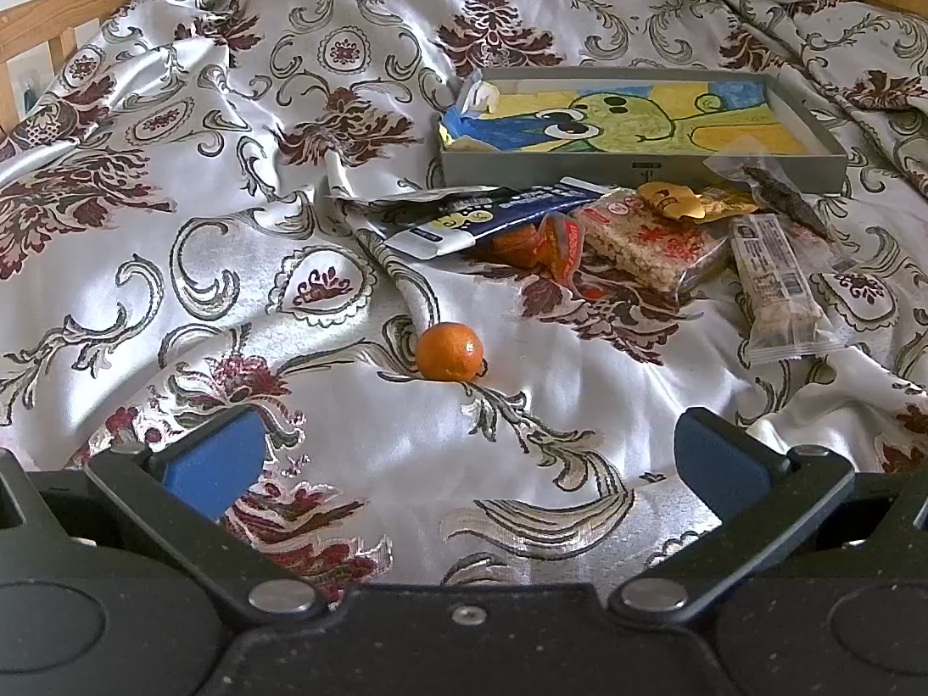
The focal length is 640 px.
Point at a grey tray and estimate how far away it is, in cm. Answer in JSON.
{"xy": [641, 173], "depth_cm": 48.6}
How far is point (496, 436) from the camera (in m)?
0.280
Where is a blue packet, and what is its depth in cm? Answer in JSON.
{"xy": [489, 219], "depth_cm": 39.9}
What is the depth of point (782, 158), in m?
0.463
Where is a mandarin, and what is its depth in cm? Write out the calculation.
Position in the image: (450, 351)
Endpoints: (414, 352), (483, 352)
Apparent size = 483 - 414 = 69 px
Physical size ~ 3.5 cm
Distance from the camera = focal length * physical size / apparent size = 640 * 3.5 / 69 = 32.5 cm
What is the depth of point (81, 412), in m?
0.239
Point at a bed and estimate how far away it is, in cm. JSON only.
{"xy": [39, 287], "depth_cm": 27.3}
